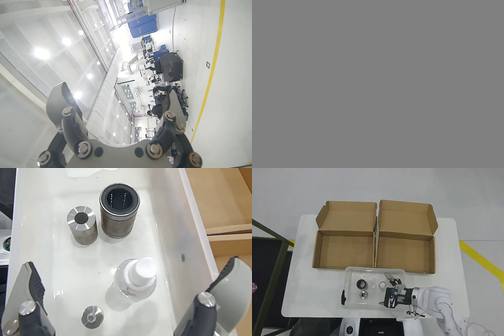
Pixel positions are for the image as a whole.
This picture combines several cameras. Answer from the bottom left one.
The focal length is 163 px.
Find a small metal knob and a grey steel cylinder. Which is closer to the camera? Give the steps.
Small metal knob: pixel (93, 316), depth ≈ 18.0 cm
Grey steel cylinder: pixel (82, 223), depth ≈ 21.3 cm
Comparison: 18.0 < 21.3
Closer to the camera: small metal knob
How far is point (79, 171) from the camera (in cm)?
24.4
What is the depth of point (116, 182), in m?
0.28
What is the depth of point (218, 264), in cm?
26.1
